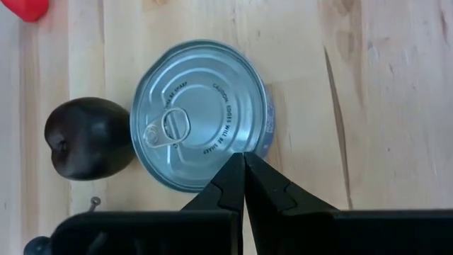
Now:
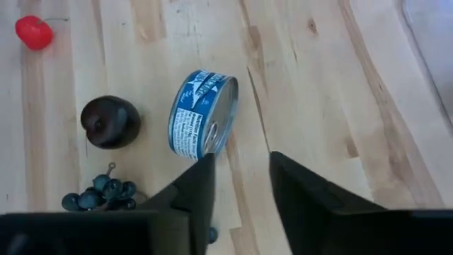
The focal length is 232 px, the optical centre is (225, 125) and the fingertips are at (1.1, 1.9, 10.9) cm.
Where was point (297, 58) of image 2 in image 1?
[447, 29]
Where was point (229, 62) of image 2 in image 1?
[291, 41]
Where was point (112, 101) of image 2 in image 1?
[84, 109]
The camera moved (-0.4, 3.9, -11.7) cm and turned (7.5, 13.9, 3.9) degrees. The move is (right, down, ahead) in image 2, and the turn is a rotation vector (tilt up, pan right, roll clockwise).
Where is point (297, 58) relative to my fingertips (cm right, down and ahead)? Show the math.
Match in image 1: (447, 29)
Lens distortion: small
Corrected for the turn = (447, 29) rotated by (-7.5, -13.9, -3.9) degrees = (347, 65)
Disparity in x = 347 - 297 = 50 px
Pixels from centre = 347 - 225 = 122 px
Depth = (focal length × move right - pixels from centre × move ahead) / disparity = (232 × (-0.4) - 122 × (-11.7)) / 50 = (-92.8 - (-1427.4)) / 50 = 1334.6 / 50 = 26.7 cm
Right of the camera = (x - centre x) × depth / focal length = (297 - 225) × 26.7 / 232 = 8.3 cm
Down from the camera = (y - centre y) × depth / focal length = (58 - 125) × 26.7 / 232 = -7.7 cm
Offset = (right, down, depth) - fingertips = (8.3, -7.7, 26.7) - (1.1, 1.9, 10.9) = (7.2, -9.6, 15.8) cm
Would closing now pinch that exact spot? no
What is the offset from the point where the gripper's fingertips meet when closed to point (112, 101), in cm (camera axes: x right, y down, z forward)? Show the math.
Match in image 1: (84, 109)
Lens distortion: small
Corrected for the turn = (84, 109) rotated by (-7.5, -13.9, -3.9) degrees = (-9, 153)
Disparity in x = -9 - 112 = -121 px
Pixels from centre = -9 - 225 = -234 px
Depth = (focal length × move right - pixels from centre × move ahead) / disparity = (232 × (-0.4) - (-234) × (-11.7)) / (-121) = (-92.8 - 2737.8) / (-121) = -2830.6 / (-121) = 23.4 cm
Right of the camera = (x - centre x) × depth / focal length = (112 - 225) × 23.4 / 232 = -11.4 cm
Down from the camera = (y - centre y) × depth / focal length = (101 - 125) × 23.4 / 232 = -2.4 cm
Offset = (right, down, depth) - fingertips = (-11.4, -2.4, 23.4) - (1.1, 1.9, 10.9) = (-12.5, -4.3, 12.5) cm
Would closing now pinch that exact spot? no
